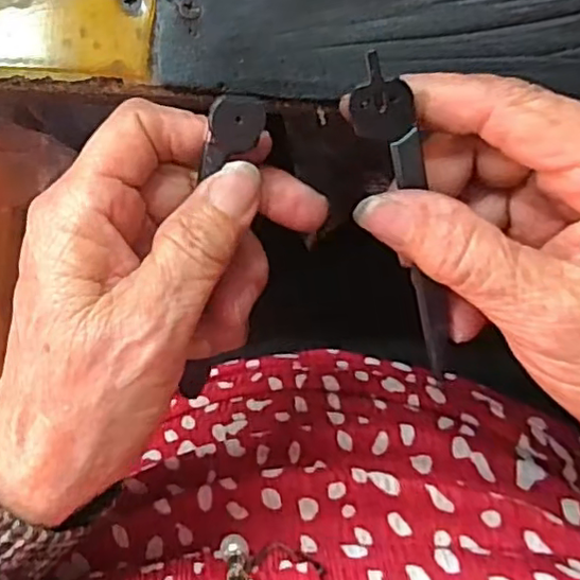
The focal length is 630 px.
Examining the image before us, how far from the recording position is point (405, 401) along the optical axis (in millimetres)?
325

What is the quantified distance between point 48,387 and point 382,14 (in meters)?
0.155

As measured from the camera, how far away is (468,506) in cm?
26.8

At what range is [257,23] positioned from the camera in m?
0.199

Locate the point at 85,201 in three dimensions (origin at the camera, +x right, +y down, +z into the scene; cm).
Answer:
(-5.8, -2.5, 16.7)

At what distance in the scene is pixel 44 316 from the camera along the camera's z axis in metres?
0.162

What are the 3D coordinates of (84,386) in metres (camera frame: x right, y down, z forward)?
(-0.055, 0.025, 0.162)

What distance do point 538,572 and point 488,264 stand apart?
10.4 centimetres

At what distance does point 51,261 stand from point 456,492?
0.177 m

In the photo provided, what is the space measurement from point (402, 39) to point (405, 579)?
16.9 centimetres

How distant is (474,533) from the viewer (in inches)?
10.43

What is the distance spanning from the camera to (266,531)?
260 mm

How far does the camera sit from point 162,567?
0.233 m

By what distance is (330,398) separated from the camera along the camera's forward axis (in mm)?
319

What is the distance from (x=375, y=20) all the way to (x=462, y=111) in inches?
1.85

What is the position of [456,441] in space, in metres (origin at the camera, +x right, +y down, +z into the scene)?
(0.062, 0.059, 0.302)

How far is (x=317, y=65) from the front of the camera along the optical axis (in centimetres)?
20.5
